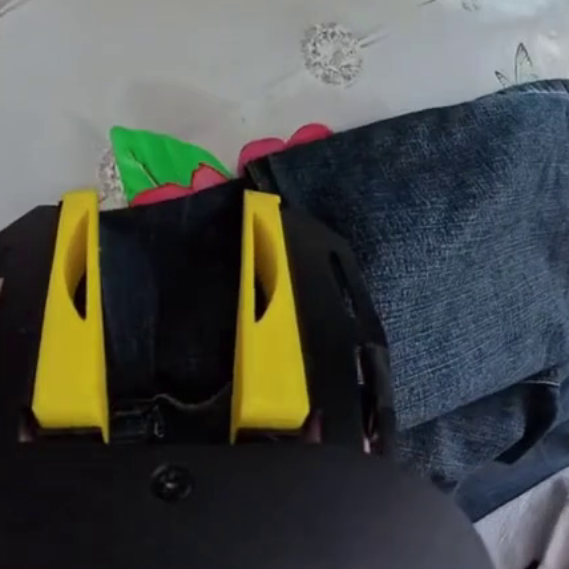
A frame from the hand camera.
Okay, how far behind the point at (81, 495) does the point at (263, 79) sit?
Answer: roughly 5.1 inches
depth of the point at (484, 85)
Answer: roughly 8.8 inches
Let me check the distance from the point at (426, 45) to the point at (400, 15).
Answer: roughly 1.0 inches
How far would I have to move to get from the point at (81, 495) to the point at (15, 27) in a straight line?
Answer: roughly 8.2 inches
Of the two, the point at (426, 45) and the point at (156, 93), which is closest to the camera?
Answer: the point at (156, 93)
What is the depth value of the point at (400, 15)?
Answer: roughly 7.4 inches
I'd like the distance from the camera to the point at (15, 27).
Answer: roughly 4.9 inches
